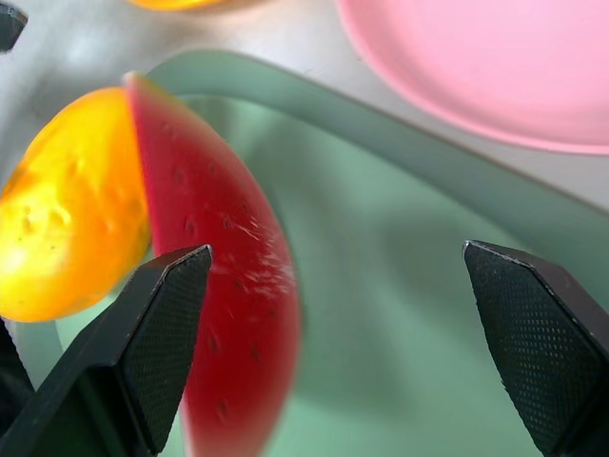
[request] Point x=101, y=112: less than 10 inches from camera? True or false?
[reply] true
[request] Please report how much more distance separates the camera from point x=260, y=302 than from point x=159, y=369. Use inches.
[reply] It's 2 inches farther away.
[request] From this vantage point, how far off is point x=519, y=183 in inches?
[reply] 5 inches, roughly.
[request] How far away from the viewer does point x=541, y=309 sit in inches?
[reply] 3 inches or so.
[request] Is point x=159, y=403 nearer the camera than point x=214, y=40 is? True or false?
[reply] true
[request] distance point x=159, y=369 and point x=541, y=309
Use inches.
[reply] Close to 3 inches.
